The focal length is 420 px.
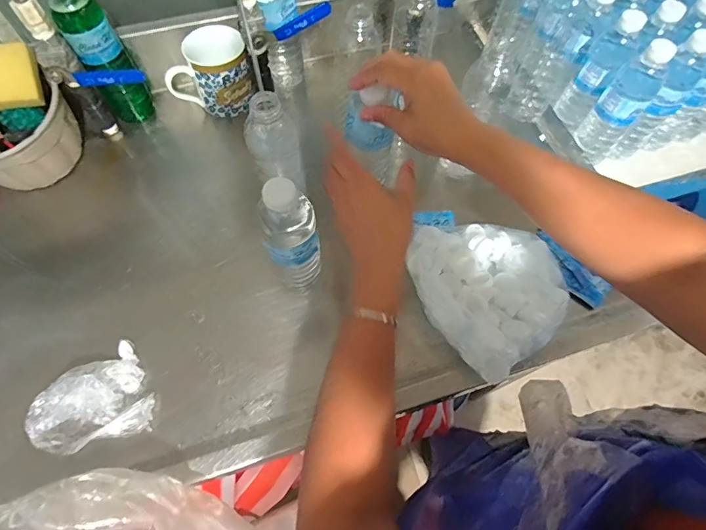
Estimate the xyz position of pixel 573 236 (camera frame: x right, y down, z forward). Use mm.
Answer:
(200, -26, 382)

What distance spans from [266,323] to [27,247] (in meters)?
0.37

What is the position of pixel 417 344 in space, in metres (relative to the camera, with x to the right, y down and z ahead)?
(0.085, 0.105, 0.555)

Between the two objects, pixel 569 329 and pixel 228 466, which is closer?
pixel 228 466

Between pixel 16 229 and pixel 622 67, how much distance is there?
89.1 centimetres

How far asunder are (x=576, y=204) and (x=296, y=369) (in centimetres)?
36.0

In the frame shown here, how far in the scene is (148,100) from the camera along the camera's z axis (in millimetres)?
670

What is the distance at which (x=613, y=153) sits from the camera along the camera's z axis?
706 mm

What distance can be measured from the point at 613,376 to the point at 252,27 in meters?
1.47

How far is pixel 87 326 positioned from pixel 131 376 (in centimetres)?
11.0

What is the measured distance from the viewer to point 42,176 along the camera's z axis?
1.954 ft

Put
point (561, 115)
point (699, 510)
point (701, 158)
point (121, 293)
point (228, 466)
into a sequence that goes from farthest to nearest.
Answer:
1. point (701, 158)
2. point (561, 115)
3. point (121, 293)
4. point (228, 466)
5. point (699, 510)

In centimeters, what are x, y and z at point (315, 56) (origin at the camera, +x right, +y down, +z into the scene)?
(-6.6, -36.8, 74.5)

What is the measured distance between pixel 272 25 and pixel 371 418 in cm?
55.2

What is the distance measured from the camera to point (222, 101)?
64.9 centimetres

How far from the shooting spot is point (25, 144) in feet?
1.79

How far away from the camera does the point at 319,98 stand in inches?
29.82

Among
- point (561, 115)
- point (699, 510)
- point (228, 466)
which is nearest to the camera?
point (699, 510)

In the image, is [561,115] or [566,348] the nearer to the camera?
[566,348]

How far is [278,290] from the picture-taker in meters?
0.56

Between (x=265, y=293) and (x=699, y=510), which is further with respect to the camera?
(x=265, y=293)

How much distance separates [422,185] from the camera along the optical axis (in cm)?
65.5

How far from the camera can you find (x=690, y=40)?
0.54 m
